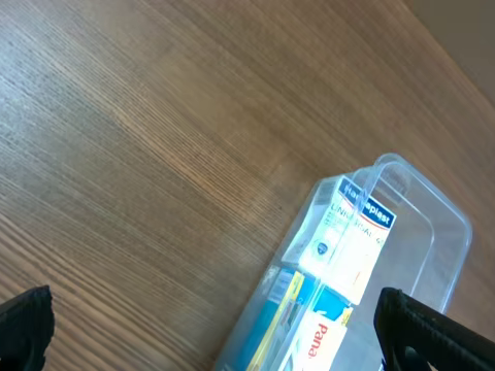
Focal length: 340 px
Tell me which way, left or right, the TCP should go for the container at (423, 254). right
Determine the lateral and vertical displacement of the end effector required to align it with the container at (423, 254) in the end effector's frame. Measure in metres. 0.222 to the right, 0.150 down
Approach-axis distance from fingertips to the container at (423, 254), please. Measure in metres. 0.218
